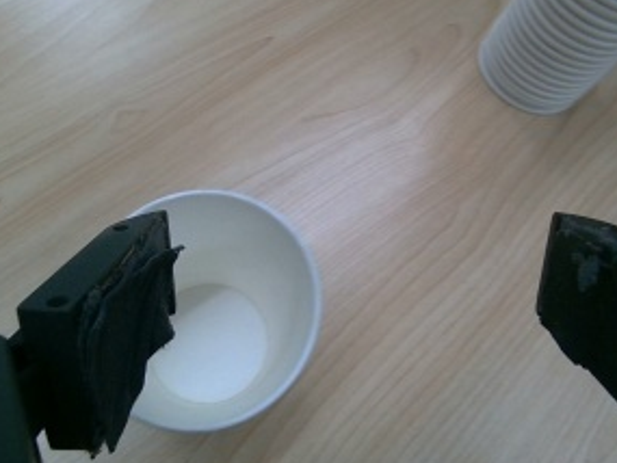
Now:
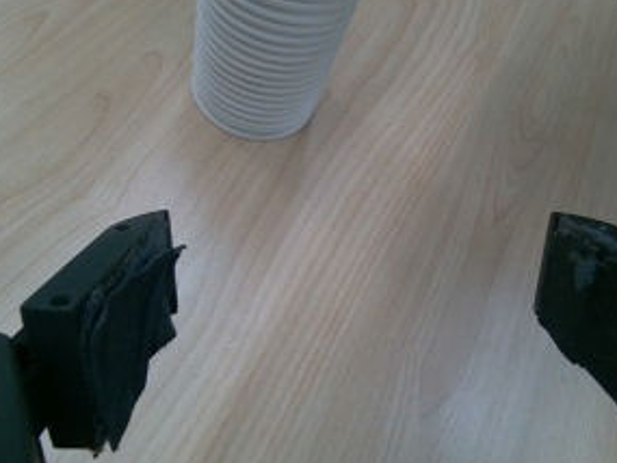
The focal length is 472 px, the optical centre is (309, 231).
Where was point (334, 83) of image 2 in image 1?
[601, 81]
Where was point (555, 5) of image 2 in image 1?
out of view
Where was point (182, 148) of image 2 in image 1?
[471, 105]
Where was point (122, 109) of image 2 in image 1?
[427, 64]
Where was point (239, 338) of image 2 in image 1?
[499, 264]
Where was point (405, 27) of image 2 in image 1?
out of view
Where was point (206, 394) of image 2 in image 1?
[471, 298]
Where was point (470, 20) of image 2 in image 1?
out of view
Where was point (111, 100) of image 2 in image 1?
[420, 55]
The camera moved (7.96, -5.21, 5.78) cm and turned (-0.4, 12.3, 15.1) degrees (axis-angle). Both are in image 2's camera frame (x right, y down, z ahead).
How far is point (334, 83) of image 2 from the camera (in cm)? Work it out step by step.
Same point in image 1: (601, 81)
Lens distortion: small
Corrected for the turn = (601, 81) rotated by (0.4, -12.3, -15.1) degrees = (434, 39)
Disparity in x = 434 - 334 = 100 px
Pixels from centre = 434 - 309 = 125 px
Depth = (focal length * move right - pixels from centre * move ahead) / disparity = (472 * 7.96 - 125 * 5.78) / 100 = (3757.12 - 722.5) / 100 = 3034.62 / 100 = 30.3 cm
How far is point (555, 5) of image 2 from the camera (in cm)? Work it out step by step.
Same point in image 1: out of view, so can't triangulate
Estimated depth ~ 40.7 cm
